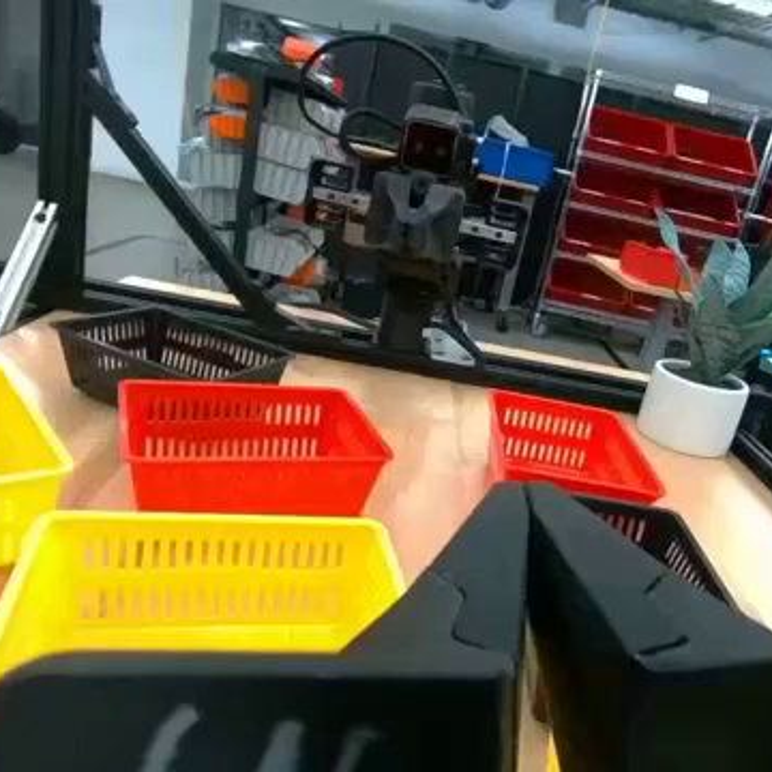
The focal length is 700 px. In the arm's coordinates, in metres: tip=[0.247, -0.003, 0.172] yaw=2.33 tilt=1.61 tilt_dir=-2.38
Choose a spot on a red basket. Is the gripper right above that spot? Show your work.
Red basket: at (258, 462)
Where the gripper would land: below the image
Error right in the image ≈ -0.091 m
Error up in the image ≈ 0.250 m
Image right, in the arm's axes = (cos(yaw), sin(yaw)) = (cos(2.33), sin(2.33)) = (-0.688, 0.725)
Image up, in the arm's axes = (-sin(yaw), cos(yaw)) = (-0.725, -0.688)
Move = error right * image right + error up * image up = -0.091 * (-0.688, 0.725) + 0.250 * (-0.725, -0.688) = (-0.119, -0.238) m
Goal = tip + move = (0.247, -0.003) + (-0.119, -0.238) = (0.128, -0.241) m
Distance to move = sqrt((-0.119)^2 + (-0.238)^2) = 0.266 m
Lined up (within 0.02 m)? 0.266 >= 0.02, so no
